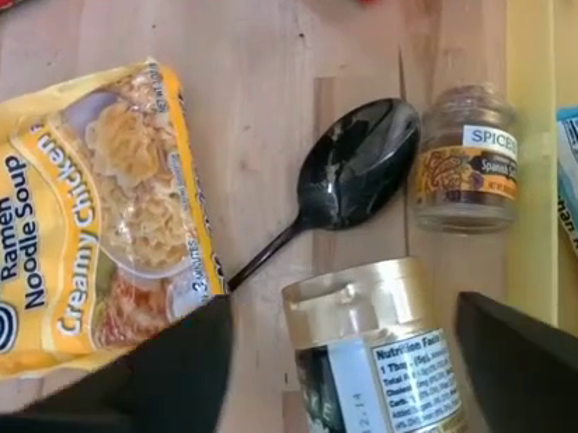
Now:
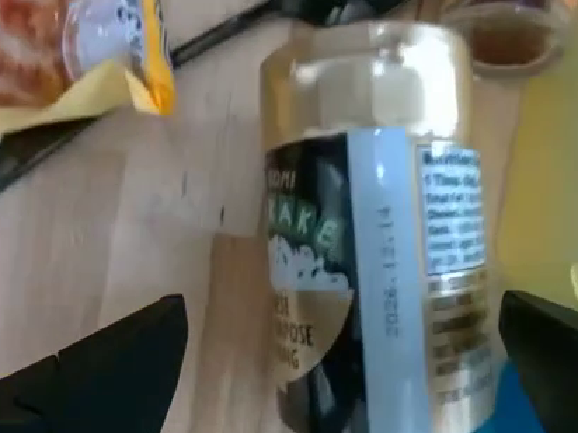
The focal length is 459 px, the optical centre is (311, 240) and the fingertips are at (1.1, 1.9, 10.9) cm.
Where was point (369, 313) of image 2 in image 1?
out of view
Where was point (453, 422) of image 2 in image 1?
out of view
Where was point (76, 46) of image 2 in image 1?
[173, 310]
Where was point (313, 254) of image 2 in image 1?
[322, 425]
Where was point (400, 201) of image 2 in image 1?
[365, 388]
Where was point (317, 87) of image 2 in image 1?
[307, 317]
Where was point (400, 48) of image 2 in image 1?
[348, 288]
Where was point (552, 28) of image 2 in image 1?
[493, 213]
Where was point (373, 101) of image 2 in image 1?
[338, 325]
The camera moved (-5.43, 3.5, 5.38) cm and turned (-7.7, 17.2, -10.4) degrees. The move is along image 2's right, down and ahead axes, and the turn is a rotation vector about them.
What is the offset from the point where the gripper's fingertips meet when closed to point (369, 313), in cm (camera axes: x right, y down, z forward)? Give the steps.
Same point in image 1: out of view, so can't triangulate
Depth ≈ 10.0 cm
Right of the camera = (x - centre x) * depth / focal length = (369 - 311) * 10.0 / 459 = 1.3 cm
Down from the camera = (y - centre y) * depth / focal length = (313 - 240) * 10.0 / 459 = 1.6 cm
From the fingertips = (right, down, depth) - fingertips = (1.3, 1.6, 10.0) - (1.1, 1.9, 10.9) = (0.2, -0.3, -0.9) cm
Would closing now pinch that exact spot? yes
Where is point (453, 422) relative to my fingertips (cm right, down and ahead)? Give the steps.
Same point in image 1: out of view, so can't triangulate
Depth ≈ 10.3 cm
Right of the camera = (x - centre x) * depth / focal length = (453 - 311) * 10.3 / 459 = 3.2 cm
Down from the camera = (y - centre y) * depth / focal length = (422 - 240) * 10.3 / 459 = 4.1 cm
From the fingertips = (right, down, depth) - fingertips = (3.2, 4.1, 10.3) - (1.1, 1.9, 10.9) = (2.1, 2.2, -0.6) cm
Would closing now pinch that exact spot? no
